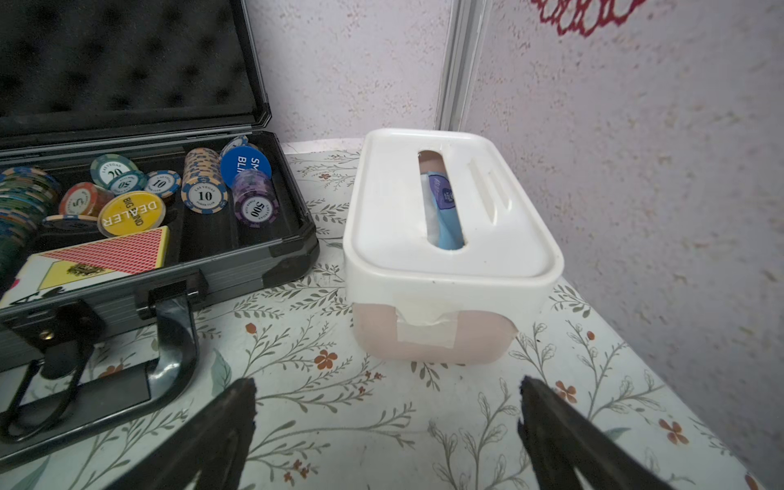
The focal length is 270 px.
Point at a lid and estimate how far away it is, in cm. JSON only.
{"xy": [510, 249], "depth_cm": 16.0}
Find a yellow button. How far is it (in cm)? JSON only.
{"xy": [134, 213], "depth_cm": 25.2}
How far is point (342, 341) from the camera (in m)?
0.205
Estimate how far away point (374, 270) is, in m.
0.137
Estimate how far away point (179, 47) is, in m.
0.306
